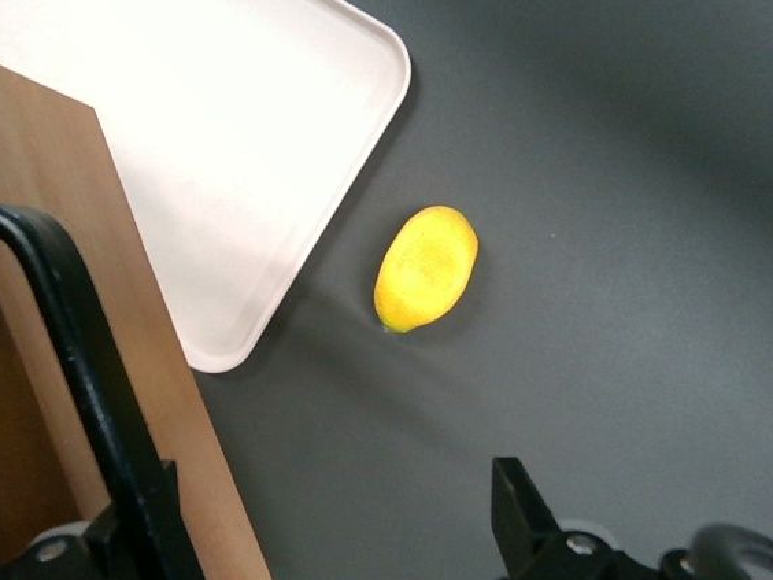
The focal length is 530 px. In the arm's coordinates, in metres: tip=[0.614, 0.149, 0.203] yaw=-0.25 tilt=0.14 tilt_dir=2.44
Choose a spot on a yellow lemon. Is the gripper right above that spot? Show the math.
Yellow lemon: at (425, 268)
Going straight down, the gripper lands at: (392, 340)
Offset right in the image ≈ 0.025 m
Offset up in the image ≈ 0.052 m
Image right, in the arm's axes = (cos(yaw), sin(yaw)) = (cos(-0.25), sin(-0.25)) = (0.969, -0.247)
Image up, in the arm's axes = (-sin(yaw), cos(yaw)) = (0.247, 0.969)
Move = offset right × image right + offset up × image up = 0.025 × (0.969, -0.247) + 0.052 × (0.247, 0.969) = (0.037, 0.044) m
Goal = tip + move = (0.614, 0.149) + (0.037, 0.044) = (0.651, 0.193) m
Length of the move = √(0.037² + 0.044²) = 0.057 m
Lined up (within 0.02 m)? 0.057 ≥ 0.02, so no
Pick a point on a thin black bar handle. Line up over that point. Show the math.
Thin black bar handle: at (70, 327)
Going straight down, the gripper lands at: (392, 340)
Offset right in the image ≈ -0.042 m
Offset up in the image ≈ 0.049 m
Image right, in the arm's axes = (cos(yaw), sin(yaw)) = (cos(-0.25), sin(-0.25)) = (0.969, -0.247)
Image up, in the arm's axes = (-sin(yaw), cos(yaw)) = (0.247, 0.969)
Move = offset right × image right + offset up × image up = -0.042 × (0.969, -0.247) + 0.049 × (0.247, 0.969) = (-0.029, 0.058) m
Goal = tip + move = (0.614, 0.149) + (-0.029, 0.058) = (0.585, 0.207) m
Length of the move = √((-0.029)² + 0.058²) = 0.065 m
Lined up to begin with (within 0.02 m)? 0.065 ≥ 0.02, so no
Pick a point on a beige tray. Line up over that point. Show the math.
Beige tray: at (195, 121)
Going straight down, the gripper lands at: (392, 340)
Offset right in the image ≈ -0.136 m
Offset up in the image ≈ 0.157 m
Image right, in the arm's axes = (cos(yaw), sin(yaw)) = (cos(-0.25), sin(-0.25)) = (0.969, -0.247)
Image up, in the arm's axes = (-sin(yaw), cos(yaw)) = (0.247, 0.969)
Move = offset right × image right + offset up × image up = -0.136 × (0.969, -0.247) + 0.157 × (0.247, 0.969) = (-0.093, 0.186) m
Goal = tip + move = (0.614, 0.149) + (-0.093, 0.186) = (0.521, 0.335) m
Length of the move = √((-0.093)² + 0.186²) = 0.208 m
Lined up to begin with (within 0.02 m)? 0.208 ≥ 0.02, so no
